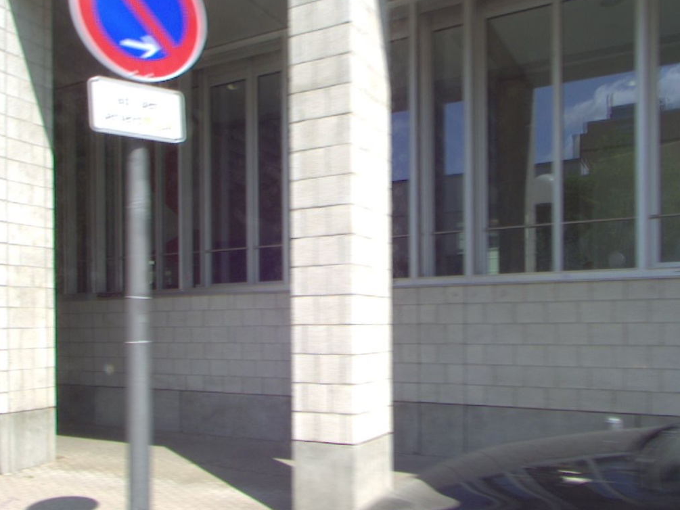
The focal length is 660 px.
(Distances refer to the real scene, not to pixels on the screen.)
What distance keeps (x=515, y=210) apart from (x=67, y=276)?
21.5ft

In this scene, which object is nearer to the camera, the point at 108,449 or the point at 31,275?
the point at 31,275

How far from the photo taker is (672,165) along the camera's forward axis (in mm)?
7337

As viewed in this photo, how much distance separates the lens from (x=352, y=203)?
15.1ft

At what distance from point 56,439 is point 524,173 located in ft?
23.0

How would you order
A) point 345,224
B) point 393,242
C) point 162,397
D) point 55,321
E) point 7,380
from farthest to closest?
point 162,397
point 55,321
point 7,380
point 393,242
point 345,224

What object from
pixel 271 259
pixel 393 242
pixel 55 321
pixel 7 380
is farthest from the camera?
pixel 271 259

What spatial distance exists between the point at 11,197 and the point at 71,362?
365cm

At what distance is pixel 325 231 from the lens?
185 inches

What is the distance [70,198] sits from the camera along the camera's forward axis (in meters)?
9.71

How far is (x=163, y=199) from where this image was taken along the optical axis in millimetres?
9459

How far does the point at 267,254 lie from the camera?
9.58 m

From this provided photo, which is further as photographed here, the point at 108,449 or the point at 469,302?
the point at 108,449

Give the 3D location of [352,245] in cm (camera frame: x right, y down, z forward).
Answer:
(8, -6, 460)

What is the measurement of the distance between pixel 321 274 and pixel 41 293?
11.6 feet

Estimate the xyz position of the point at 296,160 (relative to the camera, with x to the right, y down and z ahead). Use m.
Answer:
(-0.32, -0.65, 4.86)

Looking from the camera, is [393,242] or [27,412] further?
[27,412]

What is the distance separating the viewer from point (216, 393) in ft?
26.9

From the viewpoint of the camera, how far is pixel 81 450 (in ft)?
23.7

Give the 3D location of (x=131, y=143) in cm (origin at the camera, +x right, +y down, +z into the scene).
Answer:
(-93, -47, 299)

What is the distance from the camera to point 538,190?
14872mm

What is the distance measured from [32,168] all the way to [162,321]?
271 cm

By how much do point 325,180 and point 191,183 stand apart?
4.48m
